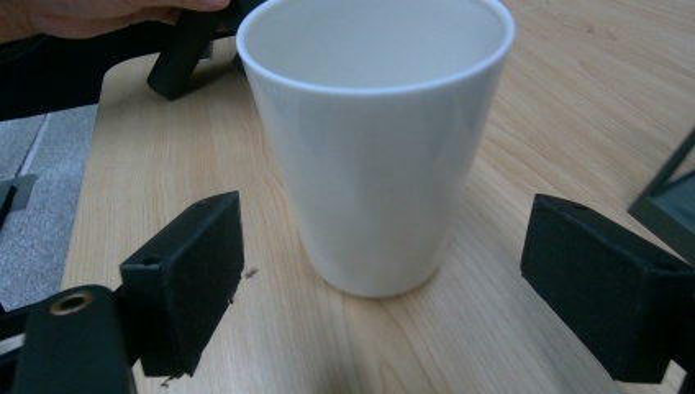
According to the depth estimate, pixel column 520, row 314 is 14 cm from the camera.
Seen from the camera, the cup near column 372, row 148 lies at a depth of 8 cm.
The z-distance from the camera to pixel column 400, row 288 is 14 cm.
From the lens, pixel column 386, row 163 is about 9 cm away.
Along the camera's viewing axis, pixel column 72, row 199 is 108 cm out.
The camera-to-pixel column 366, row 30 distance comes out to 13 cm.
